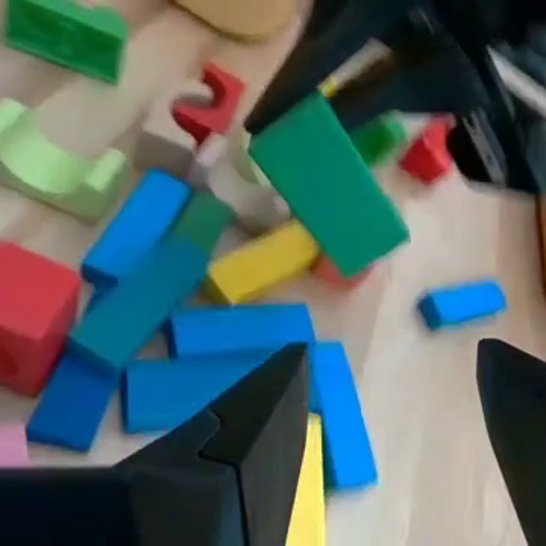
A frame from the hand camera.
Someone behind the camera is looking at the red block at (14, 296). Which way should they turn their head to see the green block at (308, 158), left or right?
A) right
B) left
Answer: A
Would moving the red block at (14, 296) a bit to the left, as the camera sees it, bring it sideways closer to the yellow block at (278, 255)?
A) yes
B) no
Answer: B
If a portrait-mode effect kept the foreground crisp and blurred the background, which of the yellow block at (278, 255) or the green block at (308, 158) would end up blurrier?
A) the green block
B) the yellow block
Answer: B
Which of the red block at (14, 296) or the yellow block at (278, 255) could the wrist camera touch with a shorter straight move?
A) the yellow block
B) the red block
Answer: B
